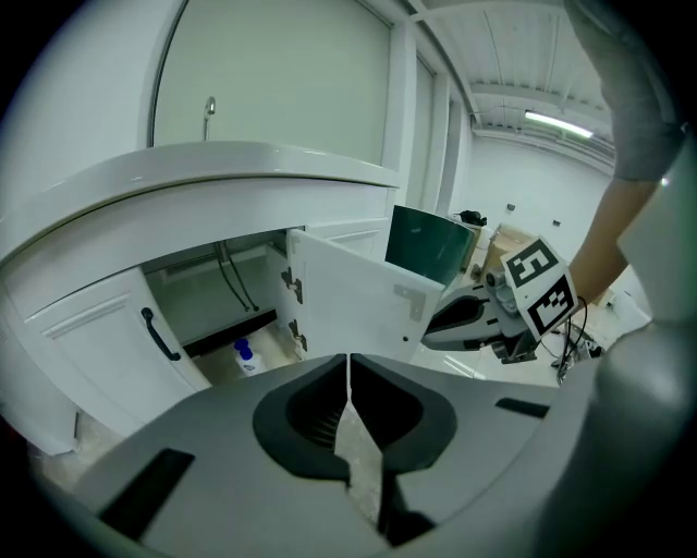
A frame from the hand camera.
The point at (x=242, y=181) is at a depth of 20.8 centimeters.
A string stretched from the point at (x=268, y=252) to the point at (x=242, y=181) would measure 33.2 centimeters.
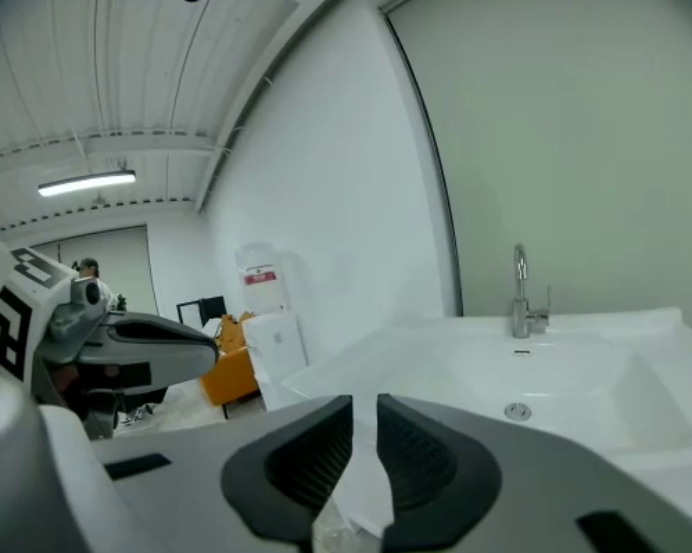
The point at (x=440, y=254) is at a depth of 71.1 centimeters.
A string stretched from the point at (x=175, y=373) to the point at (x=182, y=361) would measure 1.1 centimeters.
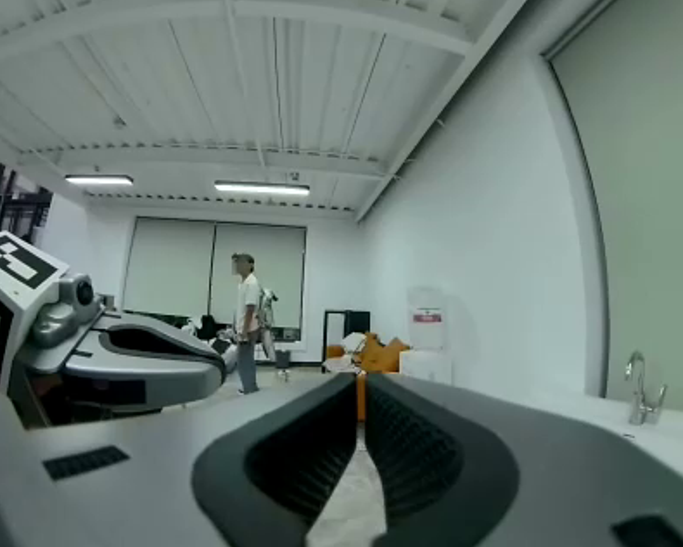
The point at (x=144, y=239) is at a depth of 435.2 centimeters.
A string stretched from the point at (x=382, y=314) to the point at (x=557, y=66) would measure 320.9 centimeters.
